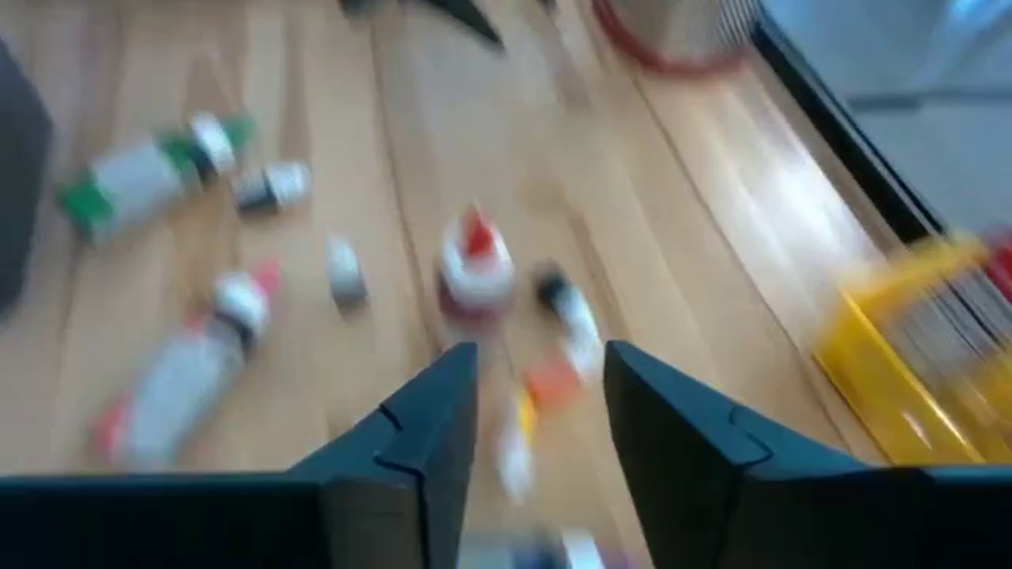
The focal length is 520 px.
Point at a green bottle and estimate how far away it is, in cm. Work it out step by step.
Location: (160, 171)
Edge pixels: (68, 216), (252, 124)
Size in pixels = sqrt((252 - 68)^2 + (216 - 124)^2) = 206 px
True size: about 11.9 cm
Depth = focal length * true size / size in pixels = 520 * 11.9 / 206 = 30.0 cm
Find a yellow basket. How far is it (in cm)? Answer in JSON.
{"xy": [943, 427], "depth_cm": 23.8}
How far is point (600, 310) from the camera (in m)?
0.31
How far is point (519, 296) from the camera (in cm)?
31.3
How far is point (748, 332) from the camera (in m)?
0.32
